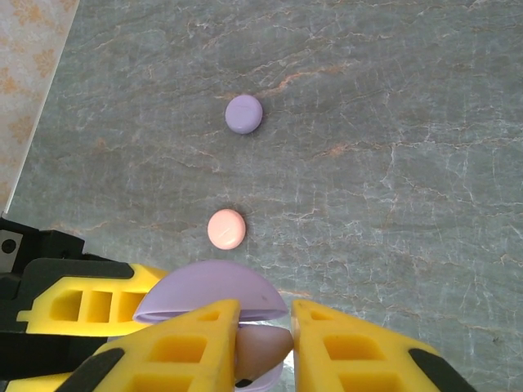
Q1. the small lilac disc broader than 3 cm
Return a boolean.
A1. True

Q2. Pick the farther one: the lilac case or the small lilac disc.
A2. The small lilac disc, by depth.

